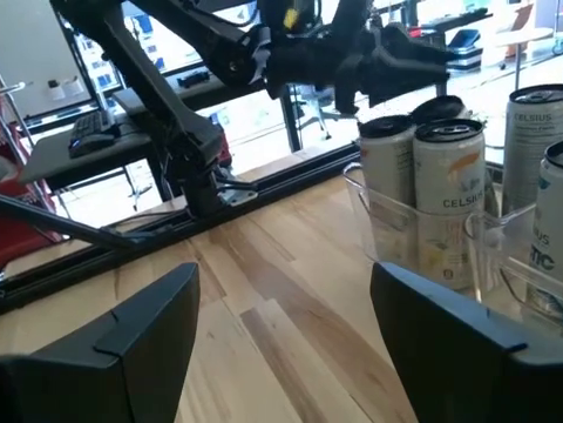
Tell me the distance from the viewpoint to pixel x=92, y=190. ~304.4 cm
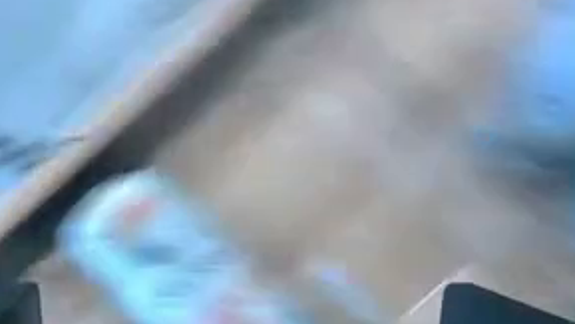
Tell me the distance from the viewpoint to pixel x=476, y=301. ~10.1 cm
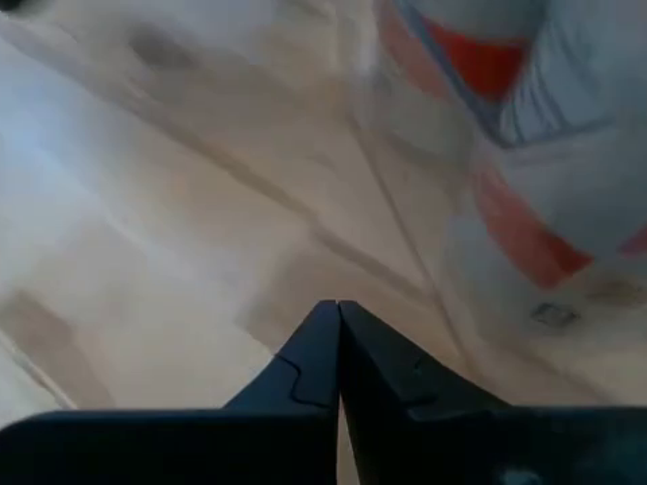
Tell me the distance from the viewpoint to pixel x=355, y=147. ~15.7 cm
